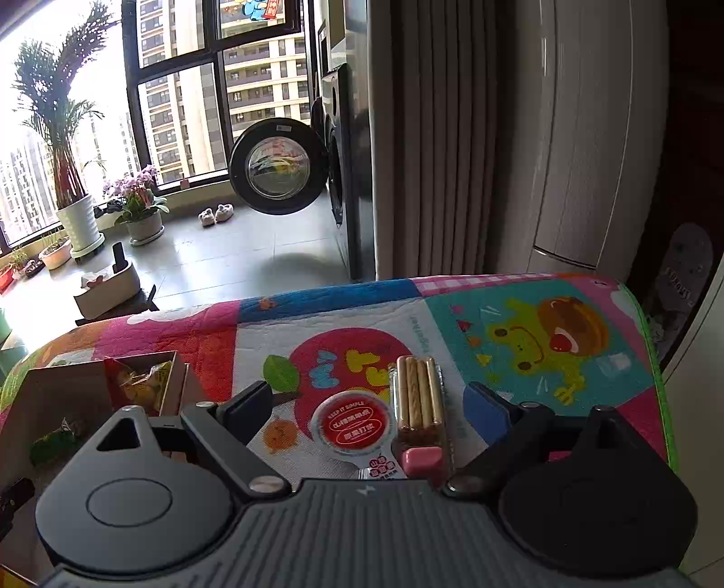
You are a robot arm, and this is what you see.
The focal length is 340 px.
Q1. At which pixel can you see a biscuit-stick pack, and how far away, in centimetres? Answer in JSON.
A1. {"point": [419, 403], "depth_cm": 23.4}

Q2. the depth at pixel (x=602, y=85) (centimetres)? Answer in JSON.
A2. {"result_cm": 36.2}

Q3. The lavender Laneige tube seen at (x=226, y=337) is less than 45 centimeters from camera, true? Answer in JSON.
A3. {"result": null}

